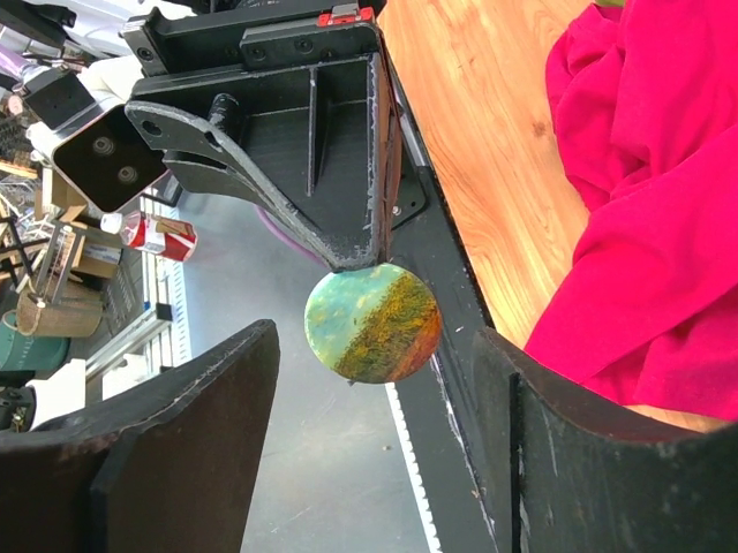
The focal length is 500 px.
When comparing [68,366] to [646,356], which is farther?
[68,366]

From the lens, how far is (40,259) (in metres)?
2.781

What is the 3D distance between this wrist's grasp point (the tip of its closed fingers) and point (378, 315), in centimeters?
0.6

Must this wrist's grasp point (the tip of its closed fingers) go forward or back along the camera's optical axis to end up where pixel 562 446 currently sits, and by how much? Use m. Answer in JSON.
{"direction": "back", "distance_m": 0.083}

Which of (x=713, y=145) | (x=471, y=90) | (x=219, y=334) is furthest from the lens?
(x=219, y=334)

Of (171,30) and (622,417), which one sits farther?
(171,30)

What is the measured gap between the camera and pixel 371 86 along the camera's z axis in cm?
16.9

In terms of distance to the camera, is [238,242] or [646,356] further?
[238,242]

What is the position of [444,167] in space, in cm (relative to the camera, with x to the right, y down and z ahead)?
(8.2, -11.8, 53.3)

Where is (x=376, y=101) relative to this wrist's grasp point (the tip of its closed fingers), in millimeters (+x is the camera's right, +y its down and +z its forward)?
(1, -76, 17)

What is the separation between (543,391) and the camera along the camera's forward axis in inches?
3.49

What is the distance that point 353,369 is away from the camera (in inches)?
6.31

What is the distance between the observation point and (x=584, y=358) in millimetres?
371

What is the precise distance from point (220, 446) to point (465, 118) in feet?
1.613

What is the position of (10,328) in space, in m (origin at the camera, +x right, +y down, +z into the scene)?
(-2.264, 0.333, 3.221)

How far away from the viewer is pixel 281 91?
0.608 ft

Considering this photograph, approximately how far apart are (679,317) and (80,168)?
0.362 metres

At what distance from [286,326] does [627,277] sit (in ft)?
1.348

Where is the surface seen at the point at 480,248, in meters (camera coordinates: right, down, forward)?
(0.110, -0.028, 0.481)

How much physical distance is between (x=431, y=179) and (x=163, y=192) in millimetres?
564

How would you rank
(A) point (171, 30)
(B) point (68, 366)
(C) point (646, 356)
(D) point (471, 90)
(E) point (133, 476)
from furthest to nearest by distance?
1. (B) point (68, 366)
2. (D) point (471, 90)
3. (C) point (646, 356)
4. (A) point (171, 30)
5. (E) point (133, 476)

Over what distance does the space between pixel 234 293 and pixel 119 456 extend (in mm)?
676

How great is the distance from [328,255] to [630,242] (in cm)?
28.3

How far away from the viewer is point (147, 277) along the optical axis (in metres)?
0.901

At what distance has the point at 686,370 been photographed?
0.312 meters

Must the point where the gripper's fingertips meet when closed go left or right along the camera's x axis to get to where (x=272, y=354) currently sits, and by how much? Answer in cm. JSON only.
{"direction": "left", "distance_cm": 2.9}

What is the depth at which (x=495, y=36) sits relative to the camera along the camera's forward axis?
0.526 meters
